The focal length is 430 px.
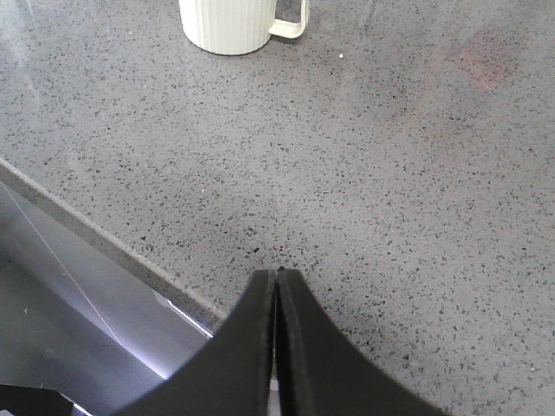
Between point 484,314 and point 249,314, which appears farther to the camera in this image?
point 484,314

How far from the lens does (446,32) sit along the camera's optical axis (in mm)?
390

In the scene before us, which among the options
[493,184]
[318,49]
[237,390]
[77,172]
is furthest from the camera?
[318,49]

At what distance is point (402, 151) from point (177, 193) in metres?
0.159

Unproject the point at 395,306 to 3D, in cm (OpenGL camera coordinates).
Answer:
(6.5, -5.9, -23.4)

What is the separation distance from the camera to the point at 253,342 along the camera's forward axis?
77mm

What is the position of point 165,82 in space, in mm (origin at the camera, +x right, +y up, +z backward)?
(-82, 87, -322)

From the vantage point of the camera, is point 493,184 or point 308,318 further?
point 493,184

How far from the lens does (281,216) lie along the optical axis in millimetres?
262

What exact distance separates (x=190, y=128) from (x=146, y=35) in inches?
4.30

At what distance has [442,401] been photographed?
208mm

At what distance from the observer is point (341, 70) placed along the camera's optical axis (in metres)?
0.349

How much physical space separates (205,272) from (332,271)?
0.071m

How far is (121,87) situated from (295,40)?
14.8 centimetres

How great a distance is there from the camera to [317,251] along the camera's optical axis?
0.819ft

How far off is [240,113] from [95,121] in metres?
0.100

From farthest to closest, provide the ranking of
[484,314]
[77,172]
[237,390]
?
[77,172] > [484,314] > [237,390]

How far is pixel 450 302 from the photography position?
0.780ft

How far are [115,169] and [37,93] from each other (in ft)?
0.308

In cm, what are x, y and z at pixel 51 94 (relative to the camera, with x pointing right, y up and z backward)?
(-15.9, 7.4, -30.7)

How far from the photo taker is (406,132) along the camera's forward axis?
315 mm

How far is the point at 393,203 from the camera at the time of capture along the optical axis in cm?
27.5

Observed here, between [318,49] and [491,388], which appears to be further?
[318,49]
